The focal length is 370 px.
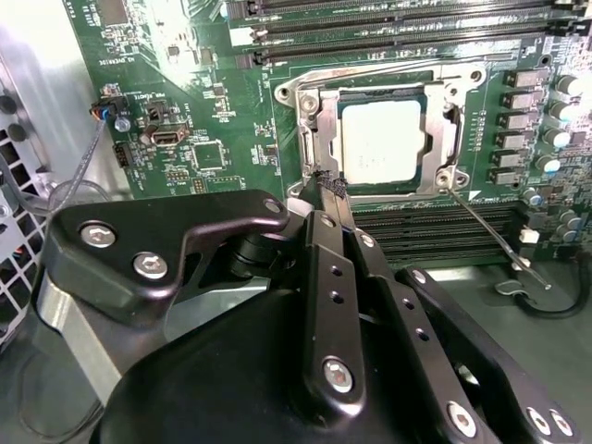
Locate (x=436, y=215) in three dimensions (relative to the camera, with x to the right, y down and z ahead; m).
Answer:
(0.084, -0.003, 0.217)

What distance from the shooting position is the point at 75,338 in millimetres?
71

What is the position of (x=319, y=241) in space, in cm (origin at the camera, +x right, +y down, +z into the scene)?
(0.7, 0.6, 10.8)

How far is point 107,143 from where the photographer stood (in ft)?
0.704

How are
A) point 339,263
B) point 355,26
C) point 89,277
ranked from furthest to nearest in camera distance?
point 355,26 → point 339,263 → point 89,277

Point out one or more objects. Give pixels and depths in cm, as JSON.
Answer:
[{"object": "cpu cover", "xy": [320, 125], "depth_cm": 18.4}, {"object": "green motherboard", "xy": [212, 93], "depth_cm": 18.5}, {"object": "thin locking lever", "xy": [490, 231], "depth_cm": 21.8}]

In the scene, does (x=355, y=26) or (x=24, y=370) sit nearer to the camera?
(x=355, y=26)

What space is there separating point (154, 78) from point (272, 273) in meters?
0.129

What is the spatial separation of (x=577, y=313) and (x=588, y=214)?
60mm

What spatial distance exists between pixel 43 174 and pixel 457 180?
24.9 cm

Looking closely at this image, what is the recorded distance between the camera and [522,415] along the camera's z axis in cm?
7.6

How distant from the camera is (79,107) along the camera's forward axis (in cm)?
20.5

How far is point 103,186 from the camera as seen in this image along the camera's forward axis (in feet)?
0.756

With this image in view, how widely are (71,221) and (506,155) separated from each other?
0.649 feet

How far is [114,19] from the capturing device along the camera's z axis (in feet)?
0.552

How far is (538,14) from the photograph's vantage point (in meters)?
0.160

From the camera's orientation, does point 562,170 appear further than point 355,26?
Yes

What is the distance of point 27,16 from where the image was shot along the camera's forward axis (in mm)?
181
